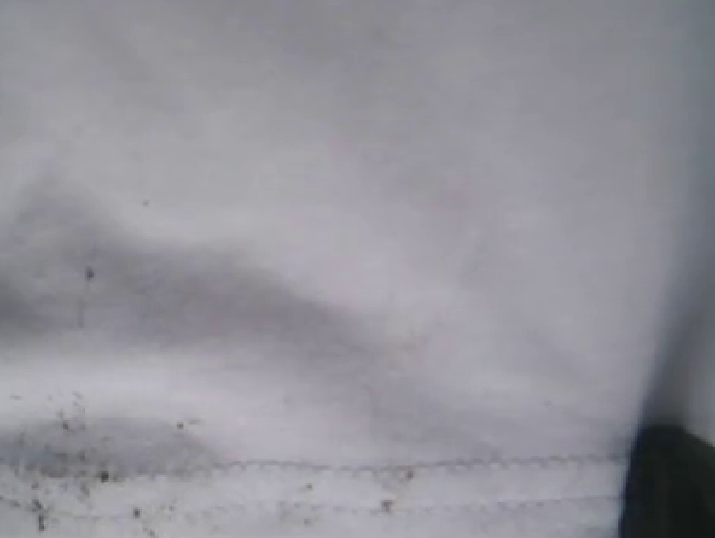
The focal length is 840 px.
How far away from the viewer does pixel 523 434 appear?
0.11 metres

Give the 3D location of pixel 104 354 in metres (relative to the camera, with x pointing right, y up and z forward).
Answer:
(-0.031, -0.010, 0.102)

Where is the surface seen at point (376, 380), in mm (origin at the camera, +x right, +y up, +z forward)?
(2, -14, 109)

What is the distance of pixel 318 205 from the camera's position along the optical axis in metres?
0.10

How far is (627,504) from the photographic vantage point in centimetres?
10.6

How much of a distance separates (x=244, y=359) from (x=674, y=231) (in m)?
0.05

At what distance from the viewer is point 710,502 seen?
0.09 metres

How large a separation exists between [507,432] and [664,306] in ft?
0.09

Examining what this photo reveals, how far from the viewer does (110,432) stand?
0.11 metres

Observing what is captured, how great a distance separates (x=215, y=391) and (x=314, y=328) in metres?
0.02

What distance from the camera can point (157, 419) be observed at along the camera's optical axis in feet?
0.36

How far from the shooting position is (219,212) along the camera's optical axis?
0.10m

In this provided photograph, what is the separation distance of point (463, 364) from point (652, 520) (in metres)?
0.03

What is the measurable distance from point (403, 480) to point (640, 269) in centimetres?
4.2

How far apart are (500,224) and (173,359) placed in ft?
0.14

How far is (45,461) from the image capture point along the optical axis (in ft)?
0.37

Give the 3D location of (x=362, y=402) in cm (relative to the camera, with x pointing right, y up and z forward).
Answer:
(0.1, -1.7, 11.0)

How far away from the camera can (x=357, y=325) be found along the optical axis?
104 mm
